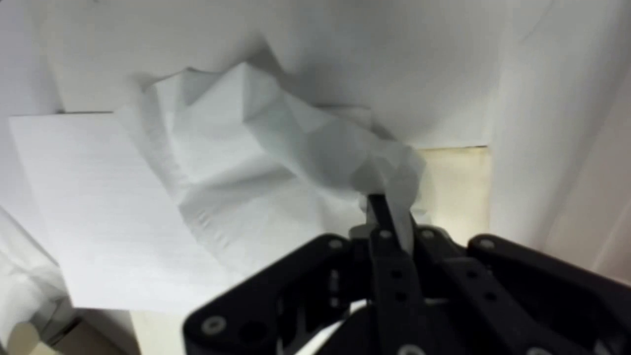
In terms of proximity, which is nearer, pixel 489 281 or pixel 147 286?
pixel 489 281

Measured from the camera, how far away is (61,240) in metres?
0.233

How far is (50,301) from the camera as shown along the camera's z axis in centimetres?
30.9

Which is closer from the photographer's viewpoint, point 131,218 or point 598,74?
point 598,74

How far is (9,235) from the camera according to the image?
0.961 feet

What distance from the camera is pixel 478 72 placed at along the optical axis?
0.556ft

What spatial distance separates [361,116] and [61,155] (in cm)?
17.7

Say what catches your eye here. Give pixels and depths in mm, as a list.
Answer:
- crumpled white tissue (276, 153): 170 mm
- white paper (113, 221): 224 mm

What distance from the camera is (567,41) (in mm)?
172

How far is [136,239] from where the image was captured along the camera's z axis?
0.227 metres

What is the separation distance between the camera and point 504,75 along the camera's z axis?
0.172 meters

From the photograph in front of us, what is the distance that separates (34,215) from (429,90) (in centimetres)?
30.3

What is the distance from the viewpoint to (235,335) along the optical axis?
0.083 m

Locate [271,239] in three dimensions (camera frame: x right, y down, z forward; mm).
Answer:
(-26, 34, 199)

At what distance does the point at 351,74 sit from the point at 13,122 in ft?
0.646

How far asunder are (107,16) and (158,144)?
0.228 ft

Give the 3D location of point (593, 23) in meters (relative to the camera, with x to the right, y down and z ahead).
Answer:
(0.127, -0.072, 0.167)

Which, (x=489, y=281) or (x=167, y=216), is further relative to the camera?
(x=167, y=216)
